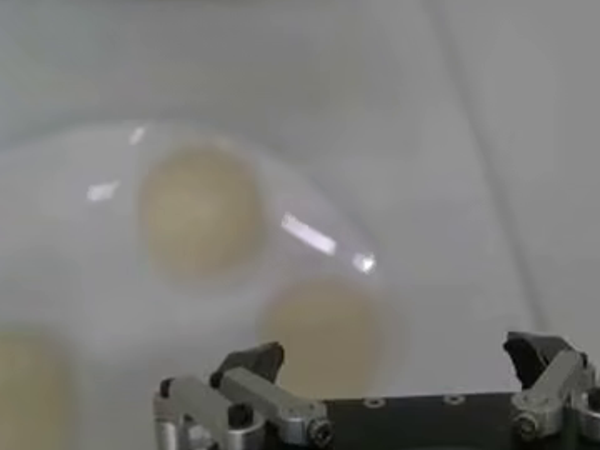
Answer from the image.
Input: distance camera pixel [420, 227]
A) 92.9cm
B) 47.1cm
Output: B)
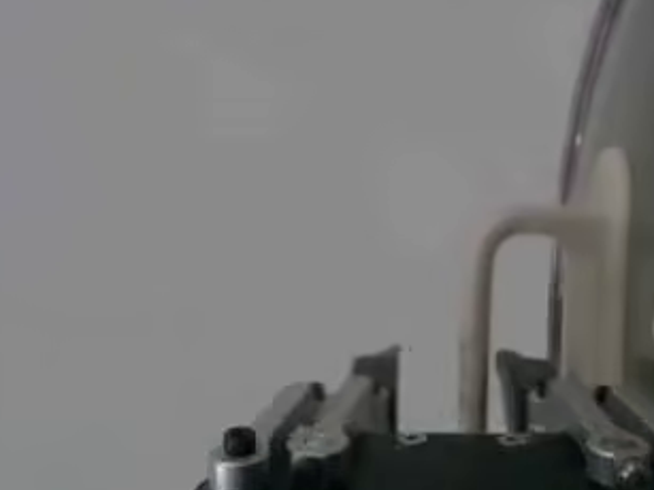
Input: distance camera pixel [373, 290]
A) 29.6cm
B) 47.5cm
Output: B)
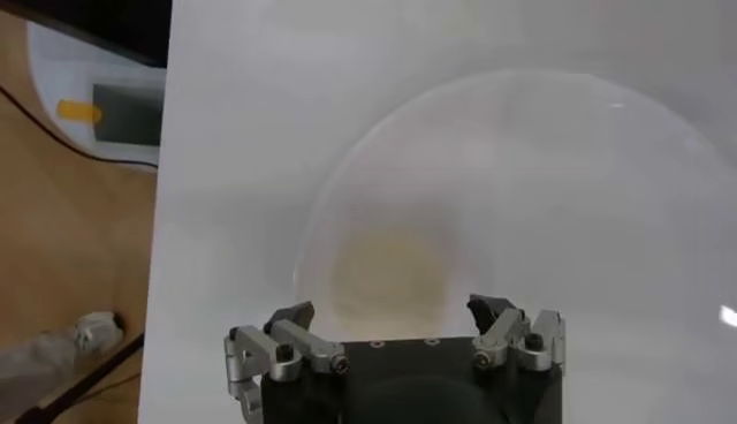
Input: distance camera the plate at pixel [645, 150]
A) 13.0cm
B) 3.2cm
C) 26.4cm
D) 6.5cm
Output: C)
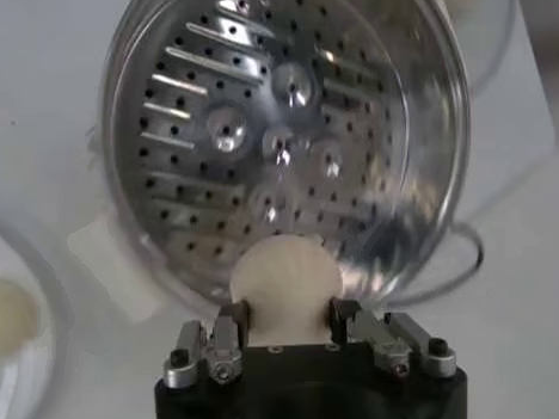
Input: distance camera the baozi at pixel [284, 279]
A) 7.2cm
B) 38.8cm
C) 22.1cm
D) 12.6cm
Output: C)
